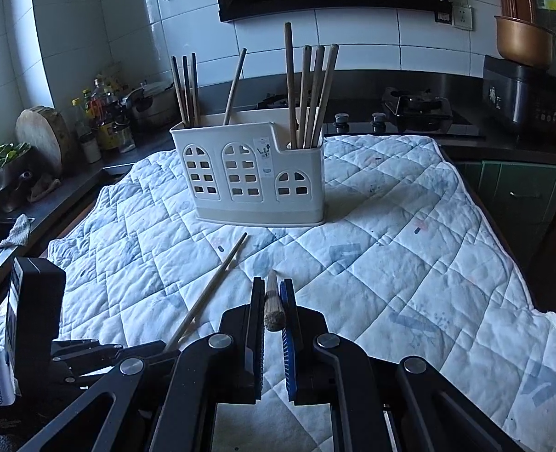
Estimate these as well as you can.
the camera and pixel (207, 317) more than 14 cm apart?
Yes
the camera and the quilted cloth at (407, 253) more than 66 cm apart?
No
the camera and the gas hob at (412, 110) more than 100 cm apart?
No
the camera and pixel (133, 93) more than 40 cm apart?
Yes
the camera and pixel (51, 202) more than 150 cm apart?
No
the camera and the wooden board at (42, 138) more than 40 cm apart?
Yes
